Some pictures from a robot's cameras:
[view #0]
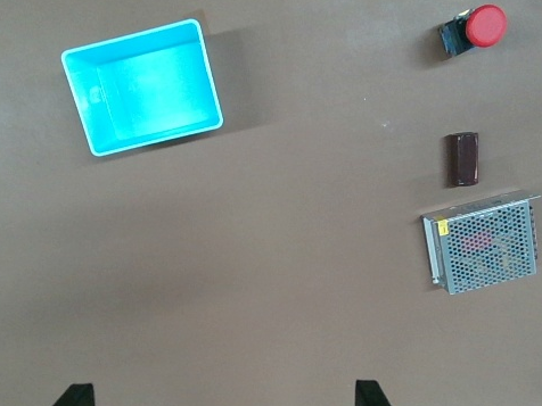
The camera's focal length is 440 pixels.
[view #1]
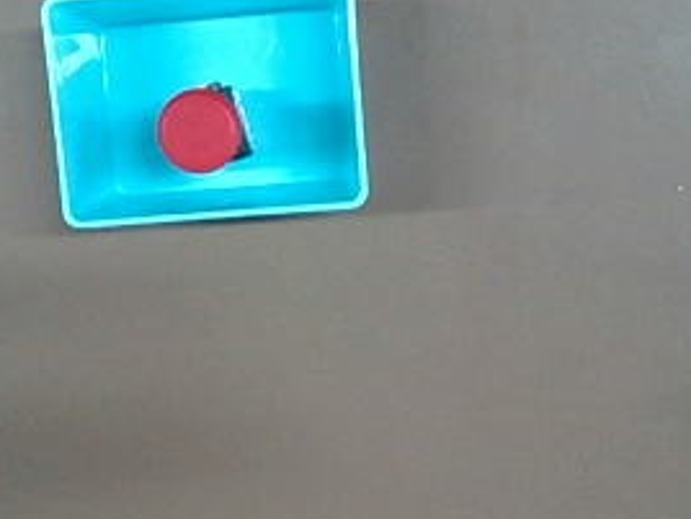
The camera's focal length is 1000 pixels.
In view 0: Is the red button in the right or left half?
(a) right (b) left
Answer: (a) right
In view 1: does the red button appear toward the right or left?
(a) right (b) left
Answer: (b) left
